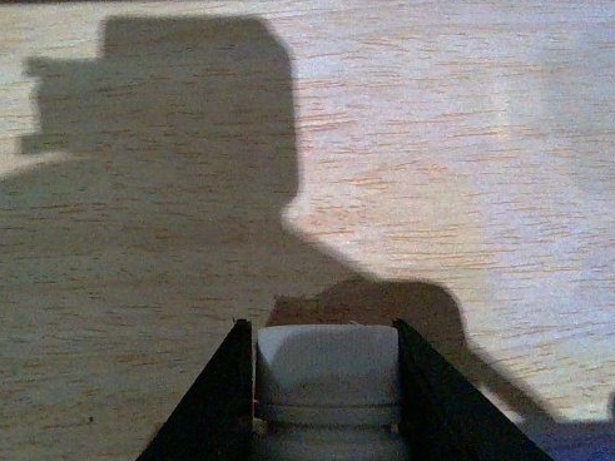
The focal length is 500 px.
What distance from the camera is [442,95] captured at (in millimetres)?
126

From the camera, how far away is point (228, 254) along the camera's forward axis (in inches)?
4.43

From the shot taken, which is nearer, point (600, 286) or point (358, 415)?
point (358, 415)

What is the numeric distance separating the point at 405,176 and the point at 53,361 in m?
0.090

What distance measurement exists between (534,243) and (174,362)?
0.087 metres

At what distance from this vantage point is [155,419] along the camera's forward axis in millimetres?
103

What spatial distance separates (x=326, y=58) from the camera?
12.5 cm

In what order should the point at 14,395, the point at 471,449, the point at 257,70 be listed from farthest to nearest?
the point at 257,70 > the point at 14,395 > the point at 471,449

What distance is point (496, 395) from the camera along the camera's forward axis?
0.112 m

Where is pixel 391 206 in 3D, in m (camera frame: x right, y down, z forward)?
(0.020, -0.006, 0.118)

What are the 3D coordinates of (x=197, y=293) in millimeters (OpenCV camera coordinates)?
(-25, 14, 110)

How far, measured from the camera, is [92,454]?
0.100 meters

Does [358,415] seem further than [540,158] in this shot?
No

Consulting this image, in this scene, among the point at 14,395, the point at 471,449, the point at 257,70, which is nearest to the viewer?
the point at 471,449

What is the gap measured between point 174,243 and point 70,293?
0.025m

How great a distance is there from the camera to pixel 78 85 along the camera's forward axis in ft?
0.386

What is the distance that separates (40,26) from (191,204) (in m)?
0.060

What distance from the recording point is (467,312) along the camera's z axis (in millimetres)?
115

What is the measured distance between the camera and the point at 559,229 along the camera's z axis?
12.1 cm

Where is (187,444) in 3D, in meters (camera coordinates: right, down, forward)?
(-0.017, 0.029, 0.068)

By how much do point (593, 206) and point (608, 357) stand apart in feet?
0.116

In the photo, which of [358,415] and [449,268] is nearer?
[358,415]

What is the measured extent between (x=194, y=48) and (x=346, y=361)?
8.5 cm
